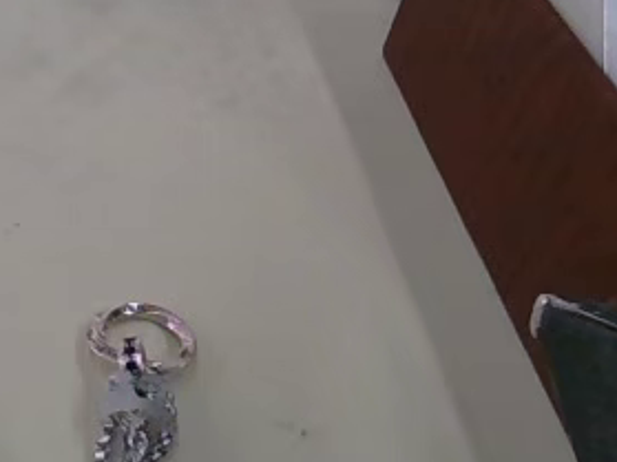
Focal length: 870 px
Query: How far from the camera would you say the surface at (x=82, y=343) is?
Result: 16.4 centimeters
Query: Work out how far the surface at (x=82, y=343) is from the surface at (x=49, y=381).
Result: 1.1 centimeters
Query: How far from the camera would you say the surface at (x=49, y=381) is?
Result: 15.5 centimeters
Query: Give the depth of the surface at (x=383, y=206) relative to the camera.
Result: 21.3 centimeters
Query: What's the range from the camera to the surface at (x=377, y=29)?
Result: 27.4 centimeters
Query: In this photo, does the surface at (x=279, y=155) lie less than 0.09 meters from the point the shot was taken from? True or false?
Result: False
